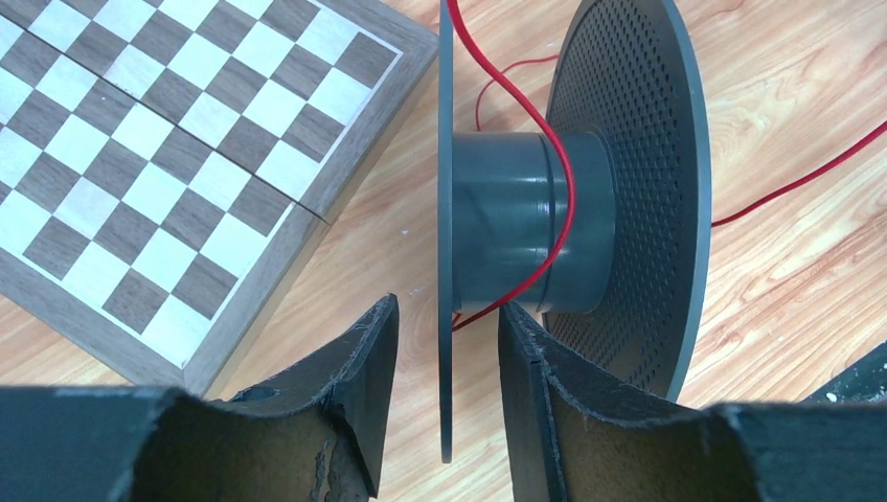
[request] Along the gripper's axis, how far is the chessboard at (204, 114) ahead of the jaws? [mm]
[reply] 171 millimeters ahead.
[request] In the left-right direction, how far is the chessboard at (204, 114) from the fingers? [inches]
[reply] Best guess: 6.2 inches left.
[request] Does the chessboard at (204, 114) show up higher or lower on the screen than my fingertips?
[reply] The chessboard at (204, 114) is higher in the photo.
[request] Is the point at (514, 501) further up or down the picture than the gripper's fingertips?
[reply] In the picture, the point at (514, 501) appears further down.
